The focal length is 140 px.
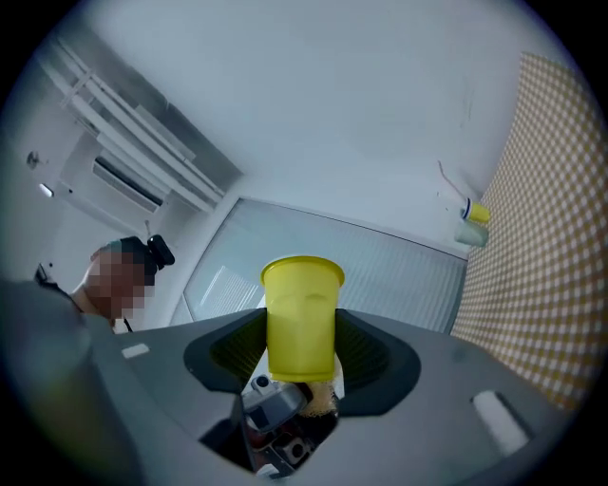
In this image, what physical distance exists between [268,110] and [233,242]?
90.7cm

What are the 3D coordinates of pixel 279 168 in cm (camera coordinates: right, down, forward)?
(-18.2, -56.0, 105.1)

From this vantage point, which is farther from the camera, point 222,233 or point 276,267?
point 222,233

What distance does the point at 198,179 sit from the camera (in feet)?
4.102

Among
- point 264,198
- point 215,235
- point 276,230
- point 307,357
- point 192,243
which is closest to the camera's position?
point 307,357

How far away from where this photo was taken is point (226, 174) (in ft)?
5.687

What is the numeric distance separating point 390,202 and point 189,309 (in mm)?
1614

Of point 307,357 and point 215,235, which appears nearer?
point 307,357

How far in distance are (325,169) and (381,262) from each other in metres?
0.611

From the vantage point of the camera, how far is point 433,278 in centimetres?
41.7

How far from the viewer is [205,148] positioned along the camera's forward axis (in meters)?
1.326

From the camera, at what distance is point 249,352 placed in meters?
0.071

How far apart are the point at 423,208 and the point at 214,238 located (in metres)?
1.528

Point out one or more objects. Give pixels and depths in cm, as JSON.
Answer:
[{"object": "yellow cup", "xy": [301, 319], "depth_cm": 8.5}]

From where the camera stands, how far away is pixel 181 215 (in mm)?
1736

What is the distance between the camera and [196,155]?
1330 mm

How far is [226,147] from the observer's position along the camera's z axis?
1.116m

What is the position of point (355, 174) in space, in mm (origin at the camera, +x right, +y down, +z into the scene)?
(274, -342, 684)
